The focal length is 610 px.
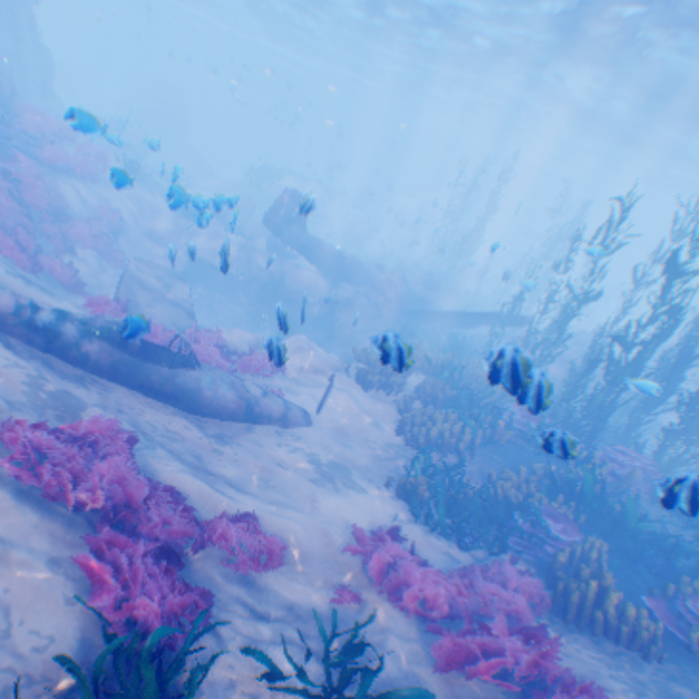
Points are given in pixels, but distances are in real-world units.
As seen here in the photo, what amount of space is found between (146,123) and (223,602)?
147ft

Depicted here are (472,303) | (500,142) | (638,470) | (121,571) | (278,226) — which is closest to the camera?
(121,571)

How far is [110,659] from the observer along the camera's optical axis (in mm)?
5421

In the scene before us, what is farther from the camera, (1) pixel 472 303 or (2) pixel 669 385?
(1) pixel 472 303

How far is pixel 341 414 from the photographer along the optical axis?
47.7ft

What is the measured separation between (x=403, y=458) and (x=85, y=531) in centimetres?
841

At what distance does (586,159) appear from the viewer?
60468 mm

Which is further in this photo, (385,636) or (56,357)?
(56,357)

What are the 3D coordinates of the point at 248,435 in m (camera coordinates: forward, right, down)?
(11.63, -2.00, 1.71)

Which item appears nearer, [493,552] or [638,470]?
[493,552]

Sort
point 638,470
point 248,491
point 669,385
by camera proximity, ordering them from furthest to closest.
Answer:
point 669,385, point 638,470, point 248,491

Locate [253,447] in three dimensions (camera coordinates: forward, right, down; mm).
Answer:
(11294, -1831, 1878)

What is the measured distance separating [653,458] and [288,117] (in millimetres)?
59360

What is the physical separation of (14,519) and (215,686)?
295 centimetres

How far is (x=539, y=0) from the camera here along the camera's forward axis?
88.3 ft

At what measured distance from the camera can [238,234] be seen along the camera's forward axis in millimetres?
30766

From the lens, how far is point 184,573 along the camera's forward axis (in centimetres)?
714

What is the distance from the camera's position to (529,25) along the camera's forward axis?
30.2 metres

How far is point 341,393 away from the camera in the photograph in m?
15.5

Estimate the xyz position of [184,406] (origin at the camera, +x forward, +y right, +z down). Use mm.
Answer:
(11297, -3156, 1120)

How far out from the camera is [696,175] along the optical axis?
160ft

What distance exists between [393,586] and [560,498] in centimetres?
606

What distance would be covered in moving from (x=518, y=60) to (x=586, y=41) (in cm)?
738
